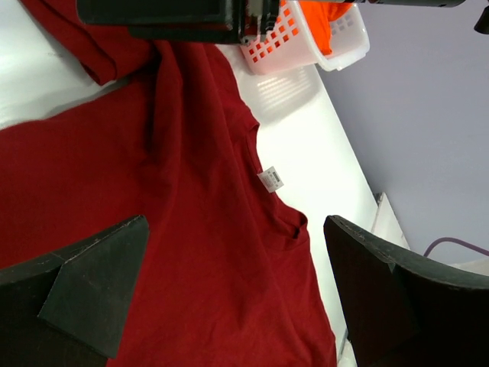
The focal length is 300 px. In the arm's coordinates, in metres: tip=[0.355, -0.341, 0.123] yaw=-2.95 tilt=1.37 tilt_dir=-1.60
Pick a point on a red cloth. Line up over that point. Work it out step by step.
Red cloth: pixel (162, 149)
Going straight down, the gripper lands at: (133, 247)
Offset right in the picture ~ 0.007 m
Offset up in the picture ~ 0.078 m
Picture right, in the arm's axes = (cos(yaw), sin(yaw)) = (cos(-2.95), sin(-2.95)) = (-0.982, -0.190)
Picture up, in the arm's axes = (-sin(yaw), cos(yaw)) = (0.190, -0.982)
Move = offset right * picture right + offset up * picture up = 0.007 * (-0.982, -0.190) + 0.078 * (0.190, -0.982) = (0.008, -0.078) m
Target = tip + move = (0.355, -0.341) + (0.008, -0.078) = (0.363, -0.419) m
Distance to move = sqrt(0.008**2 + (-0.078)**2) = 0.078 m
Already lined up (within 0.02 m)? 0.078 >= 0.02, so no
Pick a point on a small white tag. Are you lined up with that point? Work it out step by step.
Small white tag: pixel (269, 177)
Going straight down, the gripper lands at: (133, 247)
Offset right in the picture ~ 0.139 m
Offset up in the picture ~ 0.094 m
Picture right, in the arm's axes = (cos(yaw), sin(yaw)) = (cos(-2.95), sin(-2.95)) = (-0.982, -0.190)
Picture up, in the arm's axes = (-sin(yaw), cos(yaw)) = (0.190, -0.982)
Move = offset right * picture right + offset up * picture up = 0.139 * (-0.982, -0.190) + 0.094 * (0.190, -0.982) = (-0.119, -0.119) m
Target = tip + move = (0.355, -0.341) + (-0.119, -0.119) = (0.236, -0.460) m
Distance to move = sqrt((-0.119)**2 + (-0.119)**2) = 0.168 m
Lined up (within 0.02 m)? 0.168 >= 0.02, so no
